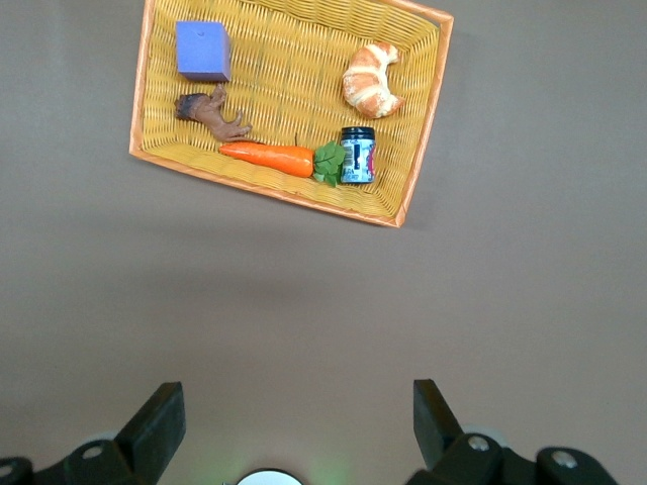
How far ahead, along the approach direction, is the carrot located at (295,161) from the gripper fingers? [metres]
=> 0.417 metres more.
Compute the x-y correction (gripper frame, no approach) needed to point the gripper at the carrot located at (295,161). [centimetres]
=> Move 2.9 centimetres left and 13.2 centimetres up.
